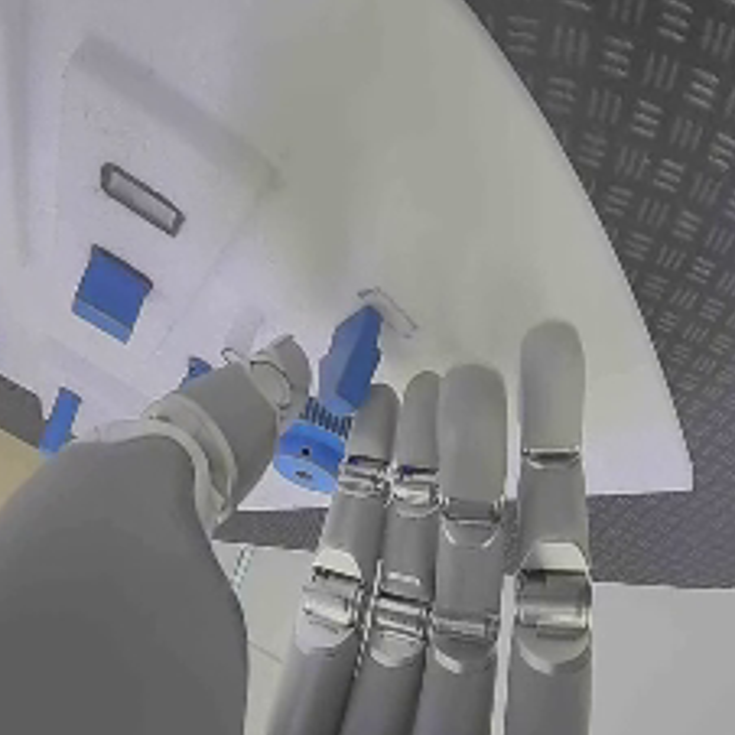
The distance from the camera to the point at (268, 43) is 3 inches.
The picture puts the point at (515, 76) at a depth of 3 inches.
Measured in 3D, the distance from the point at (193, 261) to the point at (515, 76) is 4 inches.
